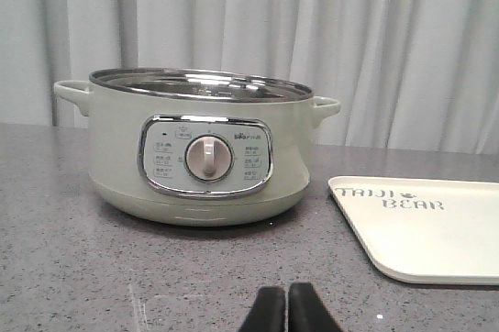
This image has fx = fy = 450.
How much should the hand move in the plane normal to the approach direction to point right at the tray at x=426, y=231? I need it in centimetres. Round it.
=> The sideways and vertical offset from the gripper's axis to the tray at x=426, y=231 is 16 centimetres to the right and 14 centimetres down.
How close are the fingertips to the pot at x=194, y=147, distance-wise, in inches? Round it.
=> The separation between the fingertips and the pot at x=194, y=147 measures 11 inches.
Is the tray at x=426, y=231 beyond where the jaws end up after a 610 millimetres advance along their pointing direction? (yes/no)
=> No
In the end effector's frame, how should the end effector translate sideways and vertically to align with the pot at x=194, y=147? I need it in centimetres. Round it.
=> The alignment correction needed for the pot at x=194, y=147 in gripper coordinates is 7 centimetres to the left and 3 centimetres down.
